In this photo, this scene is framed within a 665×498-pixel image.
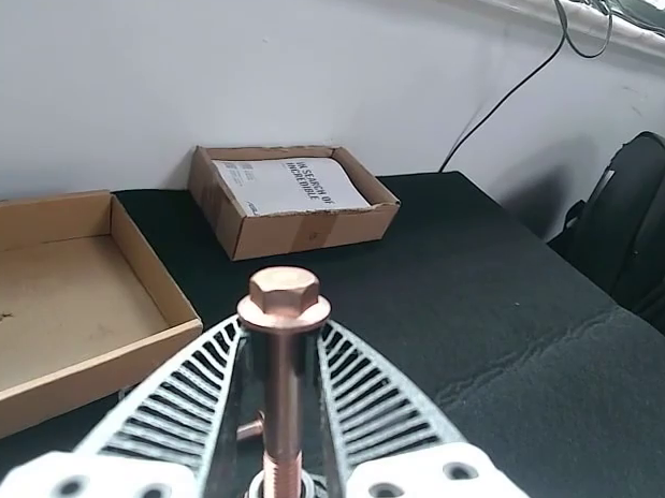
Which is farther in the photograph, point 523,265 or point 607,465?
point 523,265

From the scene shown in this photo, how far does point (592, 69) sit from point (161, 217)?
0.664 meters

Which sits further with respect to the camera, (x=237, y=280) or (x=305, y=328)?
(x=237, y=280)

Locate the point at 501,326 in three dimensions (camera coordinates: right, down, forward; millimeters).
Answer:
(166, 76, 485)

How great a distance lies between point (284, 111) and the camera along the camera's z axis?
1.589ft

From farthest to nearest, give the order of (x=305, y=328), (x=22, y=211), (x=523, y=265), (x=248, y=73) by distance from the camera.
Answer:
1. (x=523, y=265)
2. (x=248, y=73)
3. (x=22, y=211)
4. (x=305, y=328)

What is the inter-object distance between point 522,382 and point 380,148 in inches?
12.29

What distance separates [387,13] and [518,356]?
0.352m

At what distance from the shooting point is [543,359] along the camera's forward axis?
470 millimetres

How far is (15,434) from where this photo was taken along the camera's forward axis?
0.834 ft

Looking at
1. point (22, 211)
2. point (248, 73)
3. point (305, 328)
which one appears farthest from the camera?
point (248, 73)

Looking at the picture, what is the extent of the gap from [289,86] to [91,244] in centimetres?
23.3

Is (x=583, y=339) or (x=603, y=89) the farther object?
(x=603, y=89)

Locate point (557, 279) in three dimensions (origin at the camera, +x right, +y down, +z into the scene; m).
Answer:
(0.274, 0.037, 0.604)

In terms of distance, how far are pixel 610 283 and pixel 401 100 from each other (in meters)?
0.498

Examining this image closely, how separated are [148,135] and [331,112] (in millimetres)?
192

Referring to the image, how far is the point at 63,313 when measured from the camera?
0.310 m

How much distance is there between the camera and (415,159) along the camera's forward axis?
654 mm

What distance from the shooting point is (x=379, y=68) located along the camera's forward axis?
0.517m

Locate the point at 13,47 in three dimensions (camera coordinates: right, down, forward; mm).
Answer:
(-219, -138, 329)

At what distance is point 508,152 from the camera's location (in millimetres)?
775

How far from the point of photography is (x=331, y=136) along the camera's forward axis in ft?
1.773

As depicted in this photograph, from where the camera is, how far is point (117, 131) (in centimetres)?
40.6
